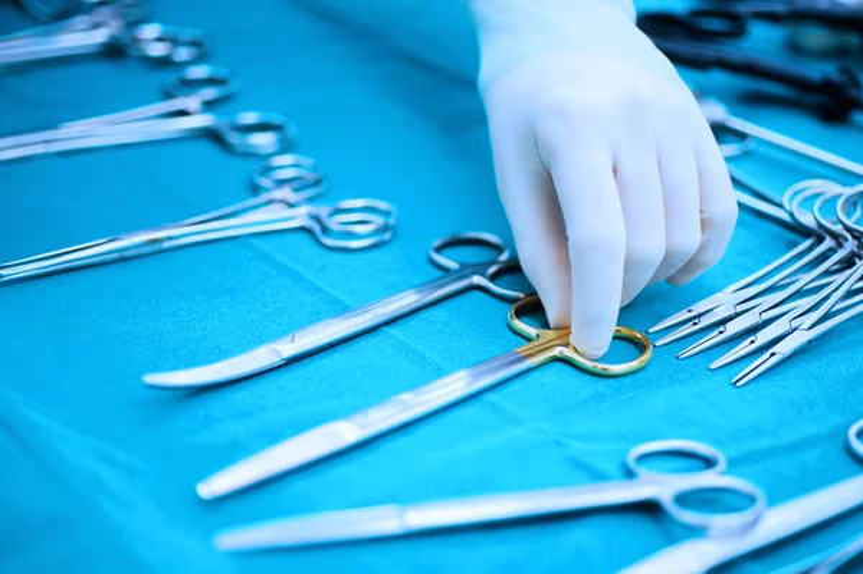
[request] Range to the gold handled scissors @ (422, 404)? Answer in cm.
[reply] Its depth is about 50.2 cm.
